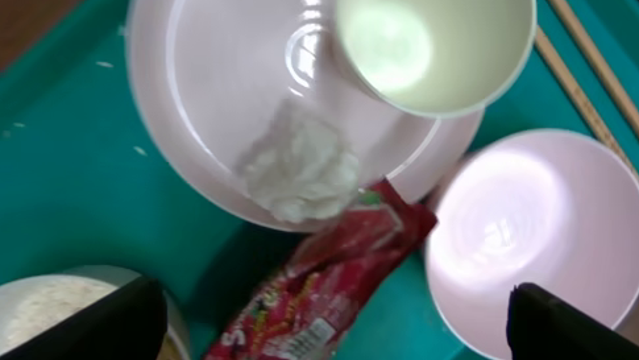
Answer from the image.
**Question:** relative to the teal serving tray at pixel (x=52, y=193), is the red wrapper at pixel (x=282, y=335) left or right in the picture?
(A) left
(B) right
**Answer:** B

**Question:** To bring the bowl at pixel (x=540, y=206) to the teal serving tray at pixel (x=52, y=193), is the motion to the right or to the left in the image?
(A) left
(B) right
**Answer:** A

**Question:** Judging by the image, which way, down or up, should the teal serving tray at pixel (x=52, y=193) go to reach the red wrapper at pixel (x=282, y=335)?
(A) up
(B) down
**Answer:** B

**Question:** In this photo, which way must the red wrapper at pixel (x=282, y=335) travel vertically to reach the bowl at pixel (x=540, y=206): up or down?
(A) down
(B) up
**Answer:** B

